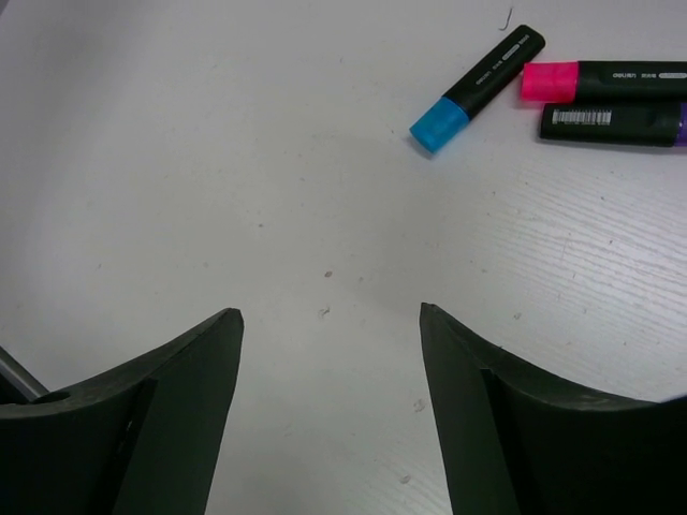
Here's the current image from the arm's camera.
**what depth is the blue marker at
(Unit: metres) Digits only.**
0.281

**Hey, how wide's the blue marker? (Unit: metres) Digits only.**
0.024

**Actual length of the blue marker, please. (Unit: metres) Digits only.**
0.105

